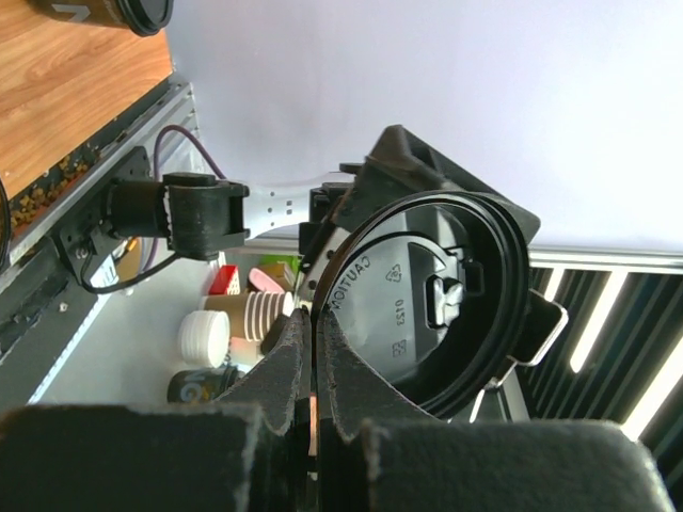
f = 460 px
- What's the range from the camera to the point at (662, 419)?
- approx. 3069 millimetres
- What's the range from the camera to the point at (117, 46)?
- approx. 509 millimetres
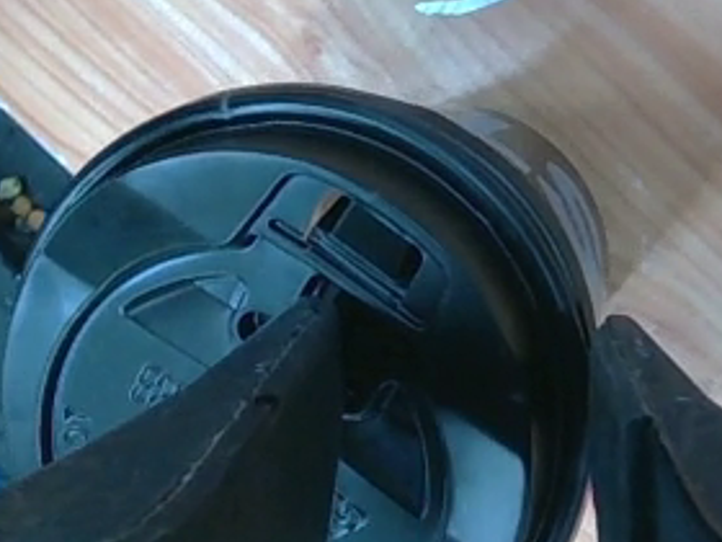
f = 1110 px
- What's the range from the camera to the point at (718, 40)?
- approx. 212 millimetres
- What's the range from the camera to the point at (442, 538)?
- approx. 144 millimetres
